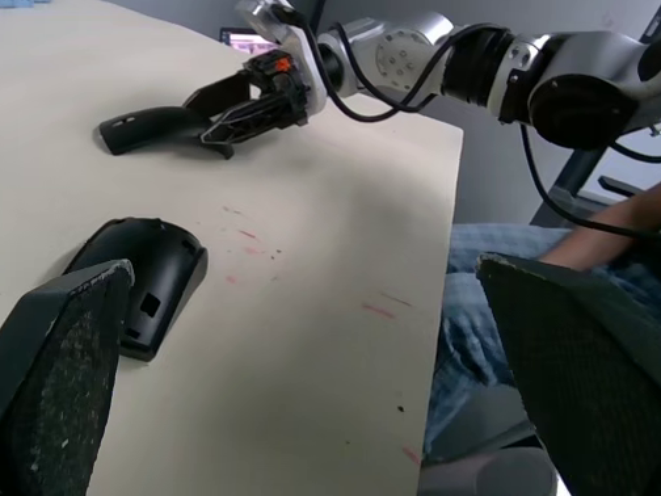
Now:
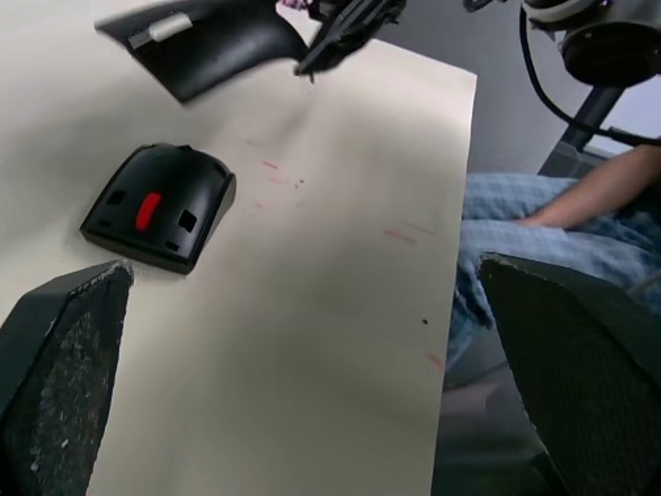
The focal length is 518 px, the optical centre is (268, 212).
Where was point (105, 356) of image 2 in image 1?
on the gripper
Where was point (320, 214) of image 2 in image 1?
[295, 288]
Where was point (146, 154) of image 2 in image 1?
[113, 230]
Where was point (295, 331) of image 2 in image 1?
[261, 424]
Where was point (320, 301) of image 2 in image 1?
[290, 387]
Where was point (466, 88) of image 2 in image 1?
[452, 145]
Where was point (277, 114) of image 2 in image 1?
[257, 178]
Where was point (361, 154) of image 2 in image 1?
[341, 219]
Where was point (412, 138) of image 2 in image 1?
[395, 201]
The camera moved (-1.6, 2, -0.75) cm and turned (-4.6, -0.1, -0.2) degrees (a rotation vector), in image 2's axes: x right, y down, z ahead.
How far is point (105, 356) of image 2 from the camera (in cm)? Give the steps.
Same point in image 1: it moves with the camera, so can't triangulate
Depth: about 8.8 cm
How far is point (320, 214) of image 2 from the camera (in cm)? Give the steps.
Same point in image 1: (295, 288)
Lens distortion: small
Corrected for the turn = (295, 288) rotated by (4.6, 0.1, 0.2) degrees = (295, 246)
Disparity in y = 246 - 214 = 32 px
Pixels from centre = 246 - 212 = 34 px
Depth = (focal length * move down - pixels from centre * move ahead) / disparity = (518 * 2 - 34 * (-0.75)) / 32 = (1036 - (-25.5)) / 32 = 1061.5 / 32 = 33.2 cm
